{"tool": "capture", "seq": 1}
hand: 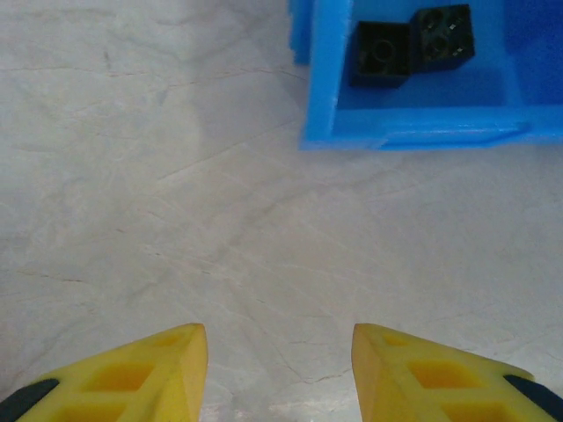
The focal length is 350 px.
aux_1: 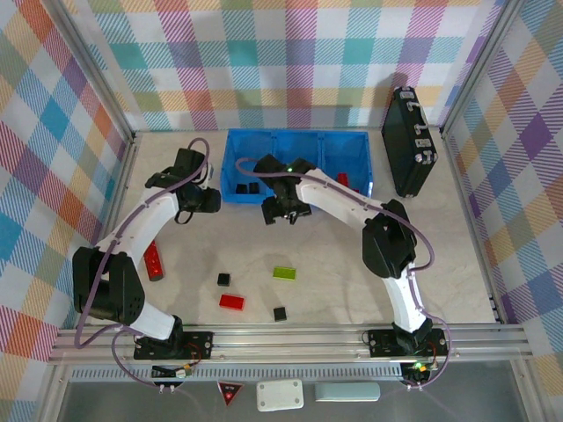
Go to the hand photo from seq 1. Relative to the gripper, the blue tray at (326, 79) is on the right.
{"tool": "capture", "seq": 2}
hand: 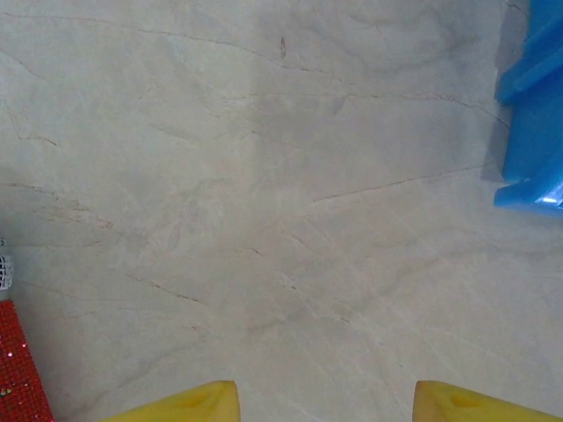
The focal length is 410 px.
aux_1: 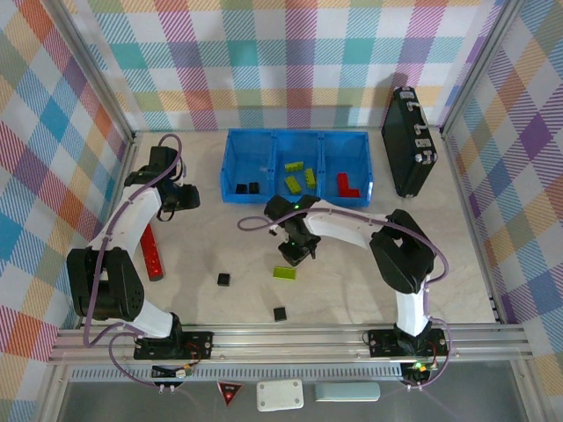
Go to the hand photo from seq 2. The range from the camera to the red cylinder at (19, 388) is 7.2in.
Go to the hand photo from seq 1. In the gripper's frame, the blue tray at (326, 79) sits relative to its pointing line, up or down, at 2.3in up.
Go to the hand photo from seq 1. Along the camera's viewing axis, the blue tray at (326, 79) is 5.4in out.
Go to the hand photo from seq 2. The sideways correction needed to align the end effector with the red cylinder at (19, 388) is 5.5in left.
